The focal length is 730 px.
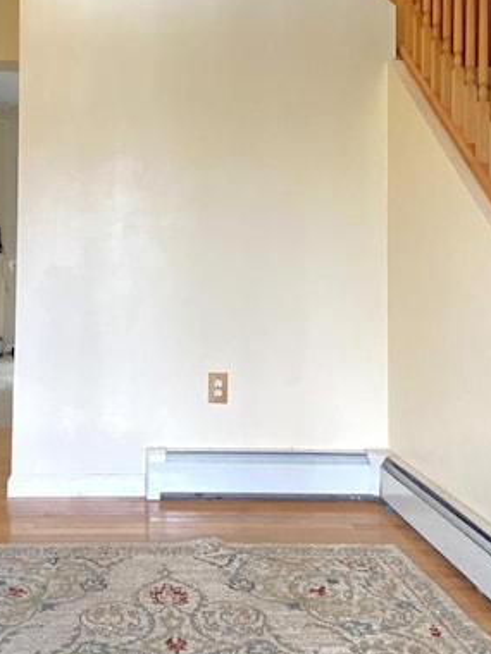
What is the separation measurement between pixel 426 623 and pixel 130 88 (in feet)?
6.74

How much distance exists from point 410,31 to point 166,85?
978 millimetres

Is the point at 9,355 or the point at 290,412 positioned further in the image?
the point at 9,355

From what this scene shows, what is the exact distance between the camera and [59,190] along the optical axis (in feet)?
9.05

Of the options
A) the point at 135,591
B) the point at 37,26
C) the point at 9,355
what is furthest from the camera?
the point at 9,355

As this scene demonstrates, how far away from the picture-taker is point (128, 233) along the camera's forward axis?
9.28 ft

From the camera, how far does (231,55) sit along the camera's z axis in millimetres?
2846

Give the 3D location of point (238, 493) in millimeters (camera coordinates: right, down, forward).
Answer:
(-43, 632, 2946)

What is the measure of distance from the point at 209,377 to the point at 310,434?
0.47m

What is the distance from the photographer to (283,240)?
295 cm

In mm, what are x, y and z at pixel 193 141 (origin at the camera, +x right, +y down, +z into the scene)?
(-209, -746, 2845)

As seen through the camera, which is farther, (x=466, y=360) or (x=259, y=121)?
(x=259, y=121)

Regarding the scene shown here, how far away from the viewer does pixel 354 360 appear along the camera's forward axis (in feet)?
9.97

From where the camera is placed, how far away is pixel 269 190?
9.59 ft

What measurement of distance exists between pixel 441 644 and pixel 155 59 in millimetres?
2168

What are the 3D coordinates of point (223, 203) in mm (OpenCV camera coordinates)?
(-95, -500, 2889)

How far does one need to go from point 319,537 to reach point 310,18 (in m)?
1.97

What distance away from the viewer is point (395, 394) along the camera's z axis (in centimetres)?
300

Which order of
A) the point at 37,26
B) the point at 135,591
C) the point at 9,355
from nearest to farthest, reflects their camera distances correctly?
1. the point at 135,591
2. the point at 37,26
3. the point at 9,355

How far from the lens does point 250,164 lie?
2.90 metres

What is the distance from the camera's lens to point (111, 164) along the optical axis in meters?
2.79

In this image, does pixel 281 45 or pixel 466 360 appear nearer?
pixel 466 360

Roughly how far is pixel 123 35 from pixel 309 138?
2.81 feet
